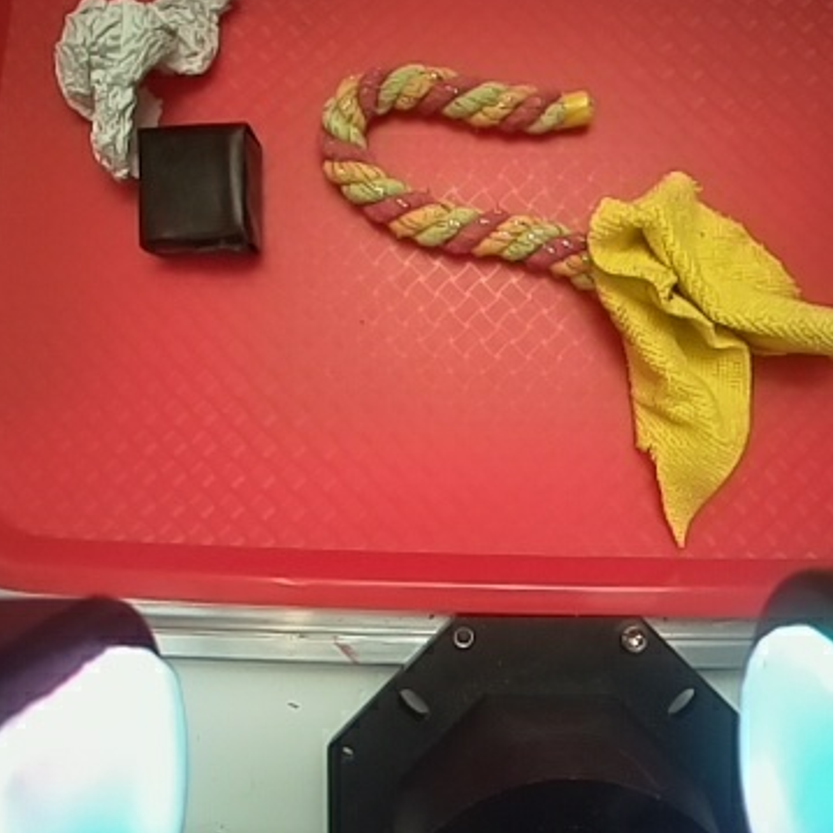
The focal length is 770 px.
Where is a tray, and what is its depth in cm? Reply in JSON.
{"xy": [428, 430], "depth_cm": 31.4}
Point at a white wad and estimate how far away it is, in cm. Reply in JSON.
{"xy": [131, 45], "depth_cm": 30.1}
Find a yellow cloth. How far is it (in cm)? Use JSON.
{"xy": [704, 323], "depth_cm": 28.3}
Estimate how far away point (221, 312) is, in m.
0.319
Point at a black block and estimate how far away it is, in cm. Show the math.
Location: (198, 186)
Endpoints: (199, 126), (199, 254)
Apparent size = 254 - 126 = 128 px
Actual size ≈ 5.0 cm
Distance = focal length * actual size / apparent size = 770 * 5.0 / 128 = 30.1 cm
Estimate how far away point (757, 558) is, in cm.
30.0
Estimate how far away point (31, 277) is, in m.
0.322
